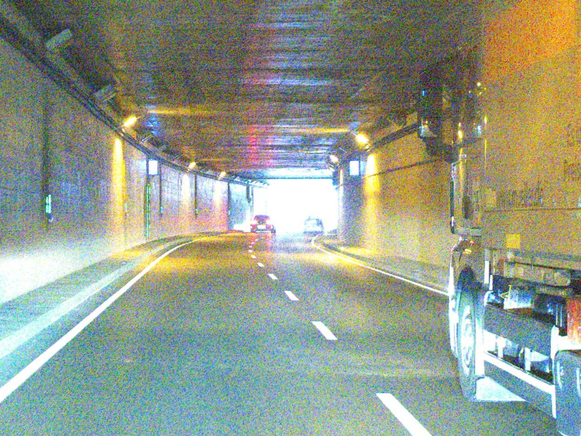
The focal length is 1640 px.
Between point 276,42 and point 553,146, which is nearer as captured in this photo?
point 553,146

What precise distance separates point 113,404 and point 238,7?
43.5 feet

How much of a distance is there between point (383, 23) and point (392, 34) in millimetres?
1777

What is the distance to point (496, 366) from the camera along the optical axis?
492 inches

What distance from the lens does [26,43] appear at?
23.0 metres

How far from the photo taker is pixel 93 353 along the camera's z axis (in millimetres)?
16950

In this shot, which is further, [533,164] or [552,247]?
[533,164]

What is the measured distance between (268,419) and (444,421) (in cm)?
130

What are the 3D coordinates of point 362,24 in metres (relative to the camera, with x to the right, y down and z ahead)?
(1.19, -3.21, 27.37)

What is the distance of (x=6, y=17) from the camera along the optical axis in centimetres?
2096

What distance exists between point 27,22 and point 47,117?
249 centimetres

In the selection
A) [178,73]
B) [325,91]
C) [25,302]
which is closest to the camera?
[25,302]

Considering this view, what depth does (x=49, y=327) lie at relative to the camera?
1943 cm

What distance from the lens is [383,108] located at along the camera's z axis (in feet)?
166

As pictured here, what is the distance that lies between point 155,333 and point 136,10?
7.07 metres

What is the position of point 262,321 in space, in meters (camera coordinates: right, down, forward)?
(-0.39, 1.39, 22.19)

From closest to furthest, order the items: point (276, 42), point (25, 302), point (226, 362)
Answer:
point (226, 362), point (25, 302), point (276, 42)

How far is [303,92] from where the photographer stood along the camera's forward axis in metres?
43.7

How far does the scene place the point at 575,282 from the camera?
33.1 ft

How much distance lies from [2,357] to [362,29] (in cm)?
1424

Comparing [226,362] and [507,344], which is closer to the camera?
[507,344]

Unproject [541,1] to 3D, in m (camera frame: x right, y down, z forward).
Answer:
(1.61, -1.38, 10.56)

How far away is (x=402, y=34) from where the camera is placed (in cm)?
2896
